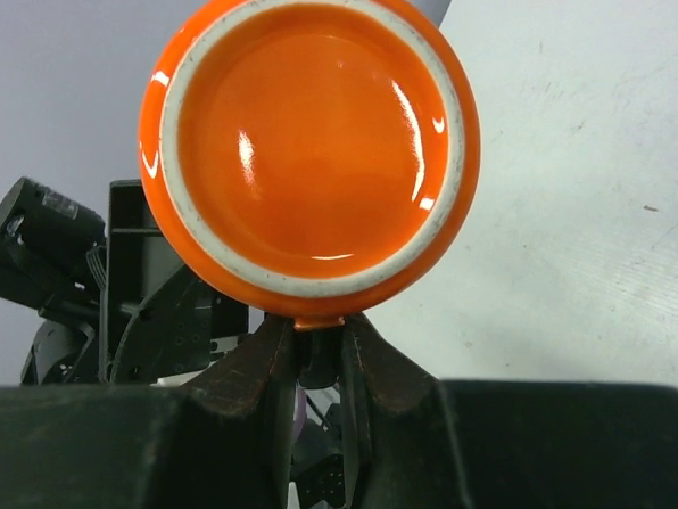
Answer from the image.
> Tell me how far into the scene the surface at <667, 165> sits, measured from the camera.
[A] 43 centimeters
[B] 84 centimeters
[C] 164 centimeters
[A] 43 centimeters
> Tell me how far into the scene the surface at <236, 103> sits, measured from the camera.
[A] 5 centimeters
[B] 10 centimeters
[B] 10 centimeters
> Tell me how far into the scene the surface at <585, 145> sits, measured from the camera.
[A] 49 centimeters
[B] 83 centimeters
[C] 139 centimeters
[A] 49 centimeters
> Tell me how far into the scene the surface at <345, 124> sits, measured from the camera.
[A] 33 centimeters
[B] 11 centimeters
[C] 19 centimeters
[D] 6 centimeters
[B] 11 centimeters
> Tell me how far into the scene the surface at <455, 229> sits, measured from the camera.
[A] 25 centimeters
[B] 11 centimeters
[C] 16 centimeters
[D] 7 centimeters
[B] 11 centimeters
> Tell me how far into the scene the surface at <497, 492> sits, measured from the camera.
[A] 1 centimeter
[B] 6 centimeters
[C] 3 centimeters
[C] 3 centimeters
